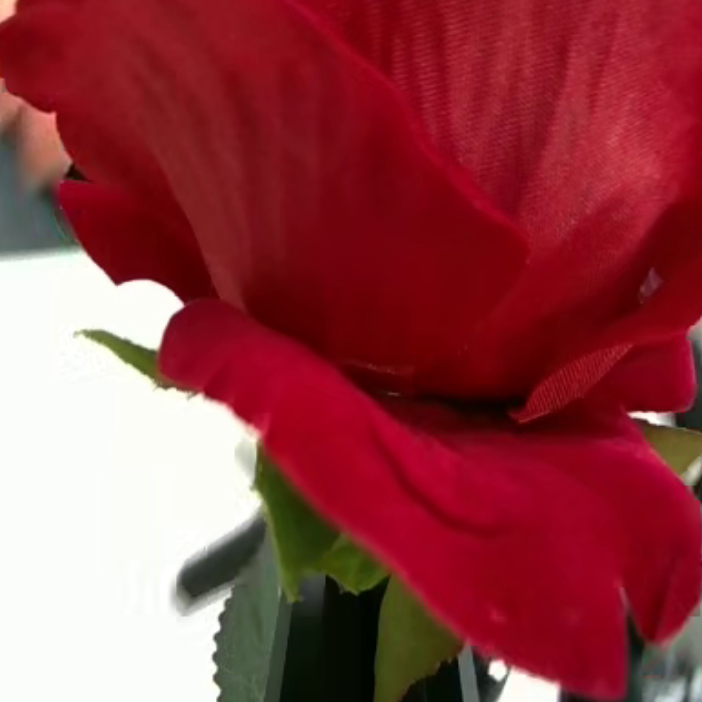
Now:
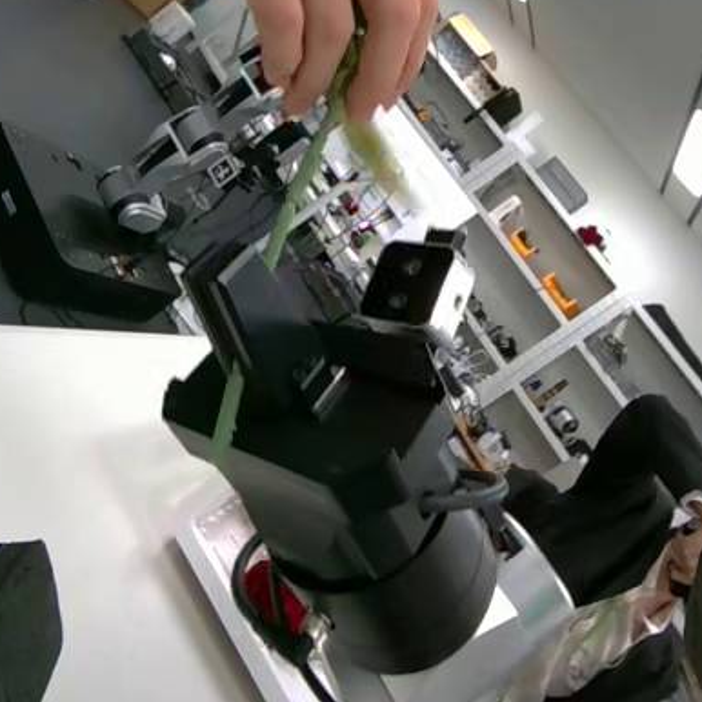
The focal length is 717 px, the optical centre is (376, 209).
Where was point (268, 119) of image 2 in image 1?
hidden
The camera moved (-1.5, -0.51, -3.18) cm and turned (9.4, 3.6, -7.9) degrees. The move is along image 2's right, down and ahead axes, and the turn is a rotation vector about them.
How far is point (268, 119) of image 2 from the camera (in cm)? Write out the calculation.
Match in image 1: hidden, so can't triangulate
Depth ≈ 245.7 cm
